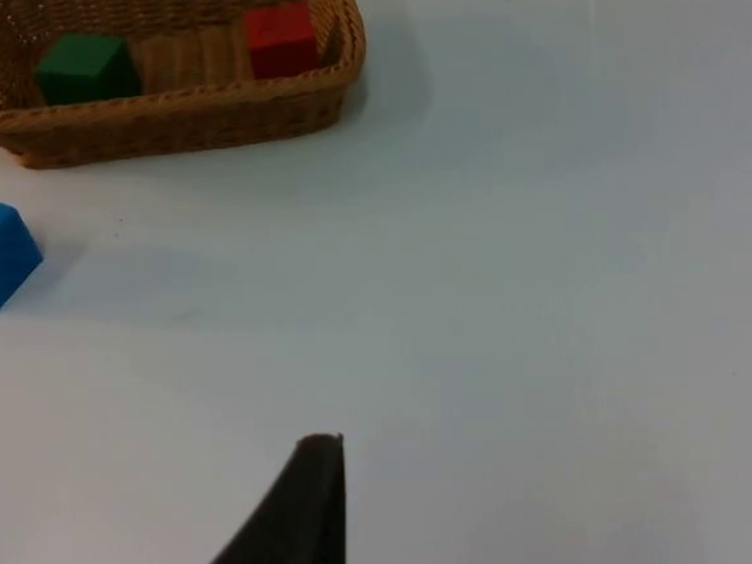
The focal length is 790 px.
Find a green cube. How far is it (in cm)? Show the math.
Position in the image: (86, 68)
Edges: (35, 73), (131, 61)
Span in pixels = √((131 − 35)² + (73 − 61)²) = 97 px
Actual span ≈ 6.6 cm
Depth = focal length × actual span / span in pixels = 790 × 6.6 / 97 = 53.8 cm
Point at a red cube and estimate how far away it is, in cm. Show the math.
Position in the image: (279, 31)
Edges: (247, 46), (314, 36)
Span in pixels = √((314 − 247)² + (46 − 36)²) = 68 px
Actual span ≈ 4.8 cm
Depth = focal length × actual span / span in pixels = 790 × 4.8 / 68 = 55.8 cm
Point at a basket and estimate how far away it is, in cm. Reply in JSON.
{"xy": [178, 3], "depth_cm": 66.0}
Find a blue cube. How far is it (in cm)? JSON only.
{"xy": [3, 256], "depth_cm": 49.3}
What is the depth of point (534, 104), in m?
0.610
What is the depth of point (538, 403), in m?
0.440
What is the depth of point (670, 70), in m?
0.628
